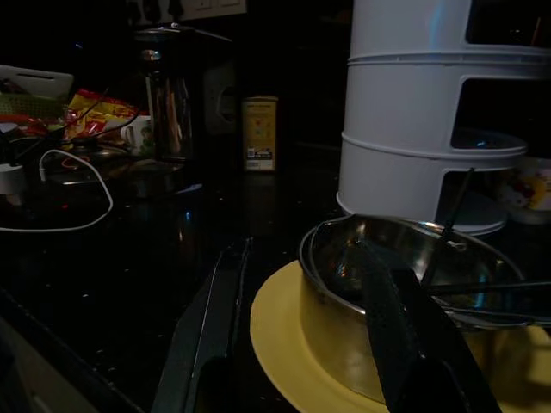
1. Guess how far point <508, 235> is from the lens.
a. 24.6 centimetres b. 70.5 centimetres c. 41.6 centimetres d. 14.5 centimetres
c.
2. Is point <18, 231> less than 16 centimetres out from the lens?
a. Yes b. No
b.
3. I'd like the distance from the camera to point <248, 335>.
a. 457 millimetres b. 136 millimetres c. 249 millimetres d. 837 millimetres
c.
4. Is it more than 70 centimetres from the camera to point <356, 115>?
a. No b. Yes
a.
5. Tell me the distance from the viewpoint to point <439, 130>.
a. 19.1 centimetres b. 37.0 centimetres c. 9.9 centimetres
b.
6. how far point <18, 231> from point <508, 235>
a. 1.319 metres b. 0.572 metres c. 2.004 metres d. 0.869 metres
b.
